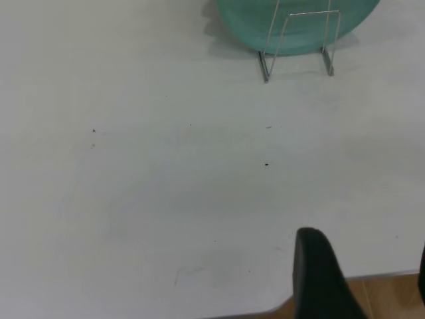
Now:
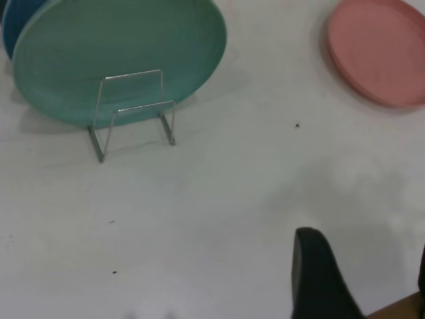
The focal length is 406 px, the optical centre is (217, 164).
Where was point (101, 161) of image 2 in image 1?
[266, 80]
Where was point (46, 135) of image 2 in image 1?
[227, 58]
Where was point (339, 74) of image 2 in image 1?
out of view
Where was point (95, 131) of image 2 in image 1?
[265, 56]
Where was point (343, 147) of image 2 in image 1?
out of view
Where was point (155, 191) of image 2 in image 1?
[310, 108]
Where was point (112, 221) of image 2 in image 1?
[272, 125]
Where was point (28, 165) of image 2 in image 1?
[212, 77]
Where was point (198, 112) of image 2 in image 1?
[354, 52]
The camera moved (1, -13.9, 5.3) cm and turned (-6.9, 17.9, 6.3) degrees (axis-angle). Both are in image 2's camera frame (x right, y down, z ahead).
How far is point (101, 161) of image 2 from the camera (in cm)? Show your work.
Same point in image 1: (266, 80)
Lens distortion: small
With the camera's turn undone = (266, 80) rotated by (6.9, -17.9, -6.3) degrees = (125, 27)
Parallax in y = 27 − 161 = -134 px
Pixels from centre = 27 − 164 = -137 px
Depth = (focal length × move down − pixels from centre × move ahead) / parallax = (406 × (-13.9) − (-137) × 5.3) / (-134) = (-5643.4 − (-726.1)) / (-134) = -4917.3 / (-134) = 36.7 cm
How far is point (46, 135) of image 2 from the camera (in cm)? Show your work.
Same point in image 1: (227, 58)
Lens distortion: small
With the camera's turn undone = (227, 58) rotated by (6.9, -17.9, -6.3) degrees = (79, 4)
Parallax in y = 4 − 135 = -131 px
Pixels from centre = 4 − 164 = -160 px
Depth = (focal length × move down − pixels from centre × move ahead) / parallax = (406 × (-13.9) − (-160) × 5.3) / (-131) = (-5643.4 − (-848)) / (-131) = -4795.4 / (-131) = 36.6 cm
